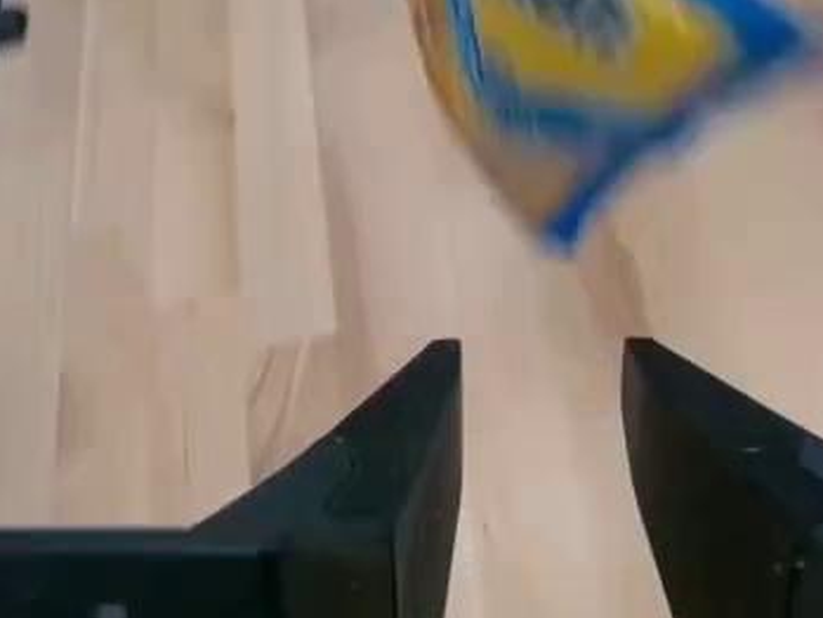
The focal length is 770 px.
> Distance of the blue-yellow packet located at <595, 31> from the gripper fingertips? A rough figure will do.
74 mm.
